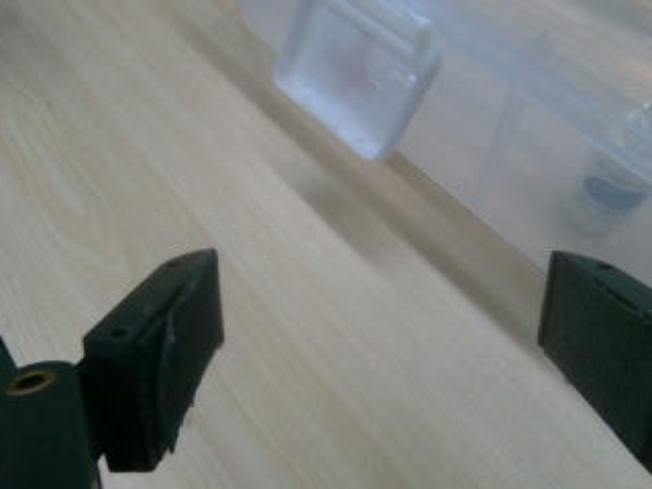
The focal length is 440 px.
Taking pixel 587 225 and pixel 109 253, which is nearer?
pixel 587 225

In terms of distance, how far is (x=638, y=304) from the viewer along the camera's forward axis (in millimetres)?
71

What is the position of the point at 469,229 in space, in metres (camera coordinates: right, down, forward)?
(0.071, -0.008, 0.217)

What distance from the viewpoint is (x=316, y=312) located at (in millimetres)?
208

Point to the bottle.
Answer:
(638, 153)

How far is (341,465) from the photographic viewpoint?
18.0 centimetres

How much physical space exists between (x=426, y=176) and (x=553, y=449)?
13.7 cm

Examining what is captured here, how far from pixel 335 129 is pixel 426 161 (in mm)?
62

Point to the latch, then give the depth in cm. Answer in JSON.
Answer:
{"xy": [357, 76], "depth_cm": 17.9}

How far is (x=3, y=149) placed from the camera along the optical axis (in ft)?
0.896

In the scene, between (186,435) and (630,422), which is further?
(186,435)

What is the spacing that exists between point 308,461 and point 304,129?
17.1 cm

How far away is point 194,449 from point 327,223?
0.119 m

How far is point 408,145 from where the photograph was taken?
0.226 meters

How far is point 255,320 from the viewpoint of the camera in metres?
0.209

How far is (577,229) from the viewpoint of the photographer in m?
0.200

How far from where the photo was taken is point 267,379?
197 millimetres

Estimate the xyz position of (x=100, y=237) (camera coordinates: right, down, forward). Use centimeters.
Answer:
(-12.0, -0.4, 23.9)

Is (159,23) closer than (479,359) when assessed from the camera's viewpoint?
No
